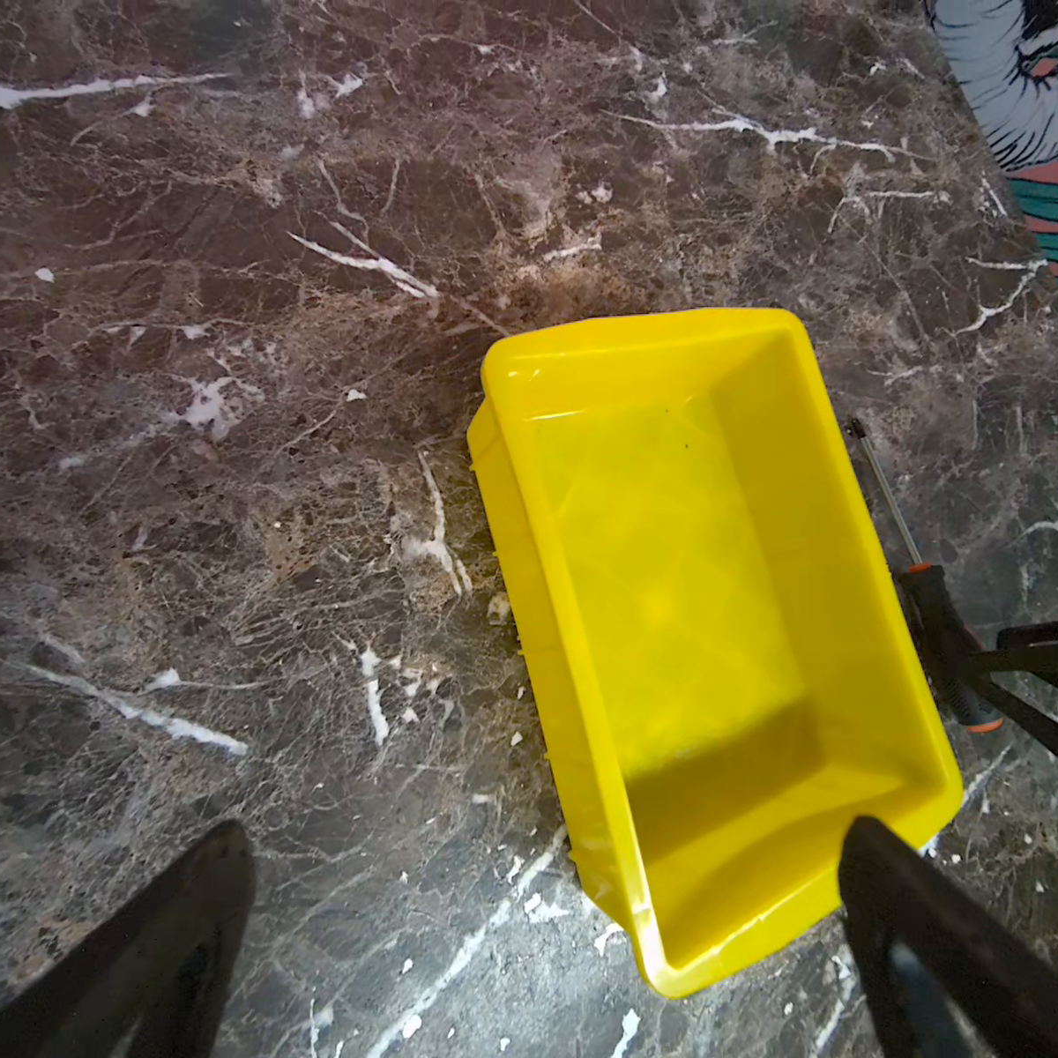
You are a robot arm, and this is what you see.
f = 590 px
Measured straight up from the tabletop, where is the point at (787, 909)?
8 centimetres
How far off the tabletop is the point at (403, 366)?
0 centimetres
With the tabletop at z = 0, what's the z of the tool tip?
19 centimetres
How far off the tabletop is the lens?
29 centimetres
